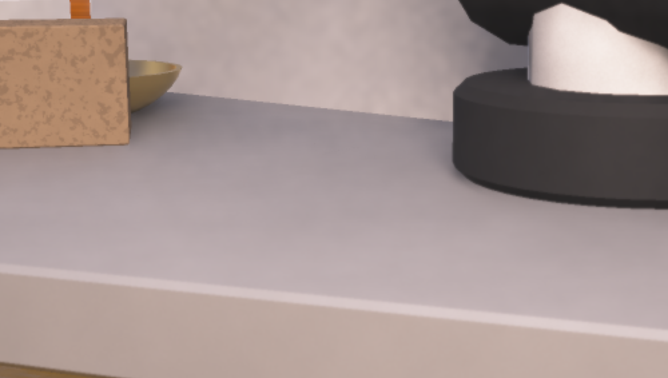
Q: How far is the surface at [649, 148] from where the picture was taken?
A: Approx. 38.8 cm.
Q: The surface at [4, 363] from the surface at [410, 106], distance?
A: Approx. 31.0 cm.
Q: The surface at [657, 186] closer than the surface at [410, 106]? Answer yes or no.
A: Yes.
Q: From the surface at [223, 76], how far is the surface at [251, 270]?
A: Approx. 37.5 cm.
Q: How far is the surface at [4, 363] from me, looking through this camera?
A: Approx. 34.3 cm.
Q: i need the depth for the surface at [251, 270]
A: Approx. 32.7 cm.
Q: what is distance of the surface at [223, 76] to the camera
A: Approx. 69.0 cm.
